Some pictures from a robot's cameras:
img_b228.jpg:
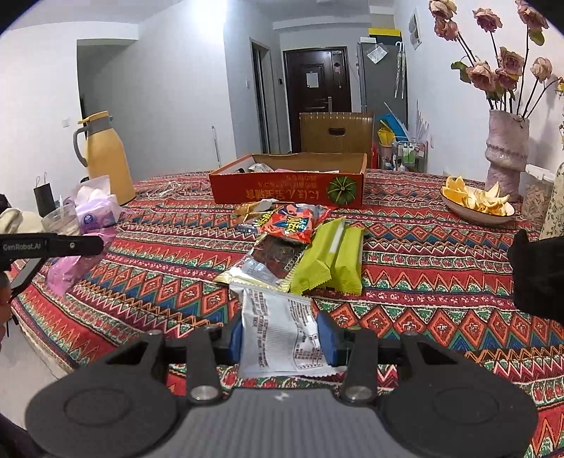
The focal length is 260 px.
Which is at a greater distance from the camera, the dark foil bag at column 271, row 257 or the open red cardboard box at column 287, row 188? Of the dark foil bag at column 271, row 257 and the open red cardboard box at column 287, row 188, the camera is farther from the open red cardboard box.
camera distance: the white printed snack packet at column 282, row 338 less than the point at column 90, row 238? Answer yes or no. Yes
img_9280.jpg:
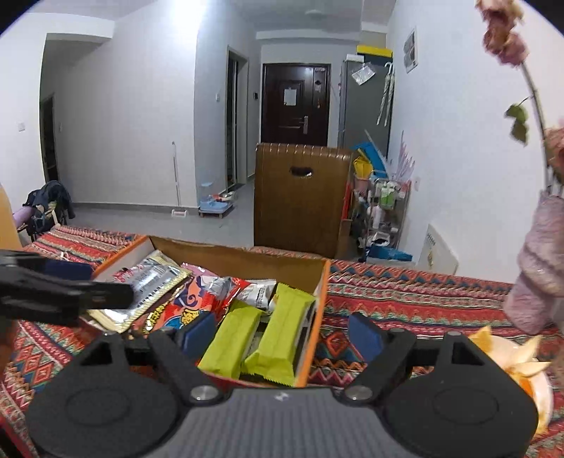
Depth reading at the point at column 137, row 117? Along the camera's viewing axis, the point at column 137, row 117 is 7.7ft out.
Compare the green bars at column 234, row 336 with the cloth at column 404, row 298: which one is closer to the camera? Depth-wise, of the green bars at column 234, row 336 and the cloth at column 404, row 298, the nearer is the green bars.
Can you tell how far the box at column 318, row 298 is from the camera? Looking through the camera, the box at column 318, row 298 is about 1.0ft away.
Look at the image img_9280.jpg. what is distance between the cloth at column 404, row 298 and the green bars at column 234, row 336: The estimated distance from the green bars at column 234, row 336 to the cloth at column 404, row 298 is 1.0ft.
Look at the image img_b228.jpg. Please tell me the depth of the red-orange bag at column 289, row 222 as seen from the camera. The estimated depth of the red-orange bag at column 289, row 222 from the camera is 1.2ft.
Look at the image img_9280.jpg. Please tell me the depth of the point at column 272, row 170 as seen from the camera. The camera depth at the point at column 272, row 170 is 3.4ft.
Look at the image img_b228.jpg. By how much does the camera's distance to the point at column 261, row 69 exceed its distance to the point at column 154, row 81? The depth of the point at column 261, row 69 exceeds that of the point at column 154, row 81 by 2.9ft.
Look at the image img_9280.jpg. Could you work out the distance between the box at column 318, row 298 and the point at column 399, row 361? distance from the box at column 318, row 298 to the point at column 399, row 361 is roughly 0.8ft
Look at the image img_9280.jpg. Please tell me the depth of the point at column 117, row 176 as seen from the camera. The distance between the lens and the point at column 117, row 176 is 9.0ft.
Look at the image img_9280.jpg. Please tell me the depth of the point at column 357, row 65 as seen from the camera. The camera sees the point at column 357, row 65 at a depth of 7.0ft.
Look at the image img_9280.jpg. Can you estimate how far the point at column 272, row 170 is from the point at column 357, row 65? A string stretched from the point at column 357, row 65 to the point at column 272, row 170 would measure 6.9ft.
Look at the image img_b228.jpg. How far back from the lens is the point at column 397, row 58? The camera sees the point at column 397, row 58 at a depth of 7.0ft.
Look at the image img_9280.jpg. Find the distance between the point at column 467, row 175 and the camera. The estimated depth of the point at column 467, row 175 from the camera is 2.7ft.
